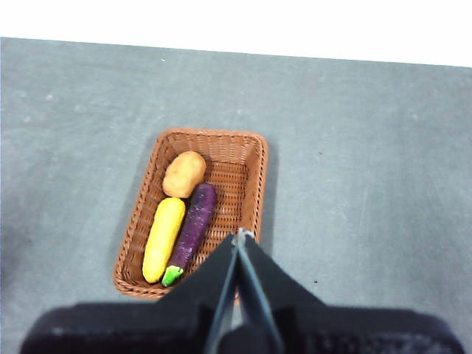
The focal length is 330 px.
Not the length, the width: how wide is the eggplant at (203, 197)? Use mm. 33 mm
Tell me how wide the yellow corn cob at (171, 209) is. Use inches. 1.4 in
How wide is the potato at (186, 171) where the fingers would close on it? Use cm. 5.5 cm
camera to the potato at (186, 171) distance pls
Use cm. 54.0 cm
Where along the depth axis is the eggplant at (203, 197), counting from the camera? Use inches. 20.7 in
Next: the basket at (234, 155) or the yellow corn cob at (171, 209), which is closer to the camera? the yellow corn cob
